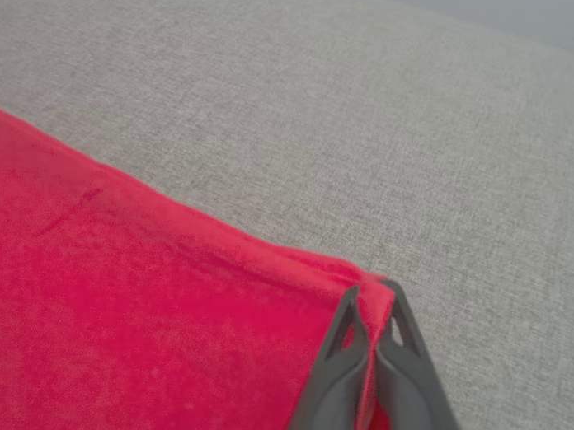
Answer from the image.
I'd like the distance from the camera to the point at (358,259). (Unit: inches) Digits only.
5.6
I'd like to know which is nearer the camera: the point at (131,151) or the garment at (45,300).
garment at (45,300)
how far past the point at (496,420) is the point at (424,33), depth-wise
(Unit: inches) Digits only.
5.4
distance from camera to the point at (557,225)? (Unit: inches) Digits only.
5.8
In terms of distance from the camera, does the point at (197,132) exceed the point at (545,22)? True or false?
False
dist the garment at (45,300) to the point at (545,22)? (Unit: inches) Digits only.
22.5
